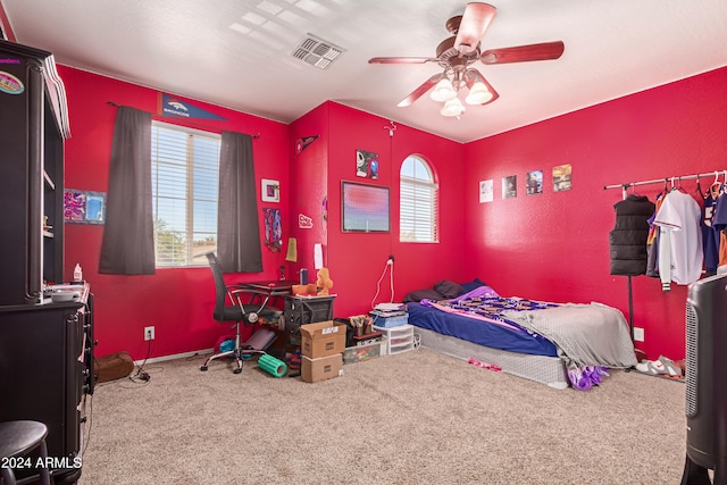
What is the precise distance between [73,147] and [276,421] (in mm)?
2937

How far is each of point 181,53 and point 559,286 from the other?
14.7 feet

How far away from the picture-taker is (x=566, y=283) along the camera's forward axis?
4070 mm

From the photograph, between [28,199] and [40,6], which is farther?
[40,6]

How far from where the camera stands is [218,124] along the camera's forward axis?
3.87 metres

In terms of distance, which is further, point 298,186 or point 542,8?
point 298,186

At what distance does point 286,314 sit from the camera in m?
3.44

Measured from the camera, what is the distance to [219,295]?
10.6 ft

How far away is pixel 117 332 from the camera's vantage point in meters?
3.25

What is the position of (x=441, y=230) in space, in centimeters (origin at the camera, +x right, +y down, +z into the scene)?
(109, -17, 493)

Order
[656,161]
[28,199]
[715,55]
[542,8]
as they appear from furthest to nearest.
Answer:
[656,161] → [715,55] → [542,8] → [28,199]

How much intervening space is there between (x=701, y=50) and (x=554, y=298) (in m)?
2.61

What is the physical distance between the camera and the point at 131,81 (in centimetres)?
335

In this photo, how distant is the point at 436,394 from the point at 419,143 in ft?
10.5

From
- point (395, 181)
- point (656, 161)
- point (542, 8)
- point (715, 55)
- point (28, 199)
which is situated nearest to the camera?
point (28, 199)

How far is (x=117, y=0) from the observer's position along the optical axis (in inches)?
89.3

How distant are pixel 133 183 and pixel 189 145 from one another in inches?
27.7

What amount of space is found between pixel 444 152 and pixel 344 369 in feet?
10.8

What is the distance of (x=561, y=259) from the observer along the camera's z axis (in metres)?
4.11

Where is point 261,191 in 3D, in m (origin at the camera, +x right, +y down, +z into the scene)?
(-1.20, -0.60, 4.18)

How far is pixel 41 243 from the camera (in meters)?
1.49

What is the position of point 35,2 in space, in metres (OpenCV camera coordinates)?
(-2.12, -1.55, 2.29)
